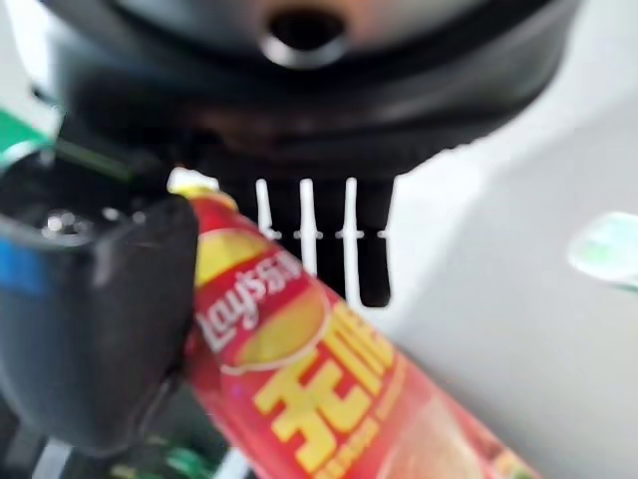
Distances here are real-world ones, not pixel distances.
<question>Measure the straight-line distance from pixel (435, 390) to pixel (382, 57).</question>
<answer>About 0.111 meters.</answer>
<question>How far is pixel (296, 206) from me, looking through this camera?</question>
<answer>Approximately 0.157 meters.</answer>
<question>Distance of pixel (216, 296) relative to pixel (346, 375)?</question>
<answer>They're about 0.052 meters apart.</answer>
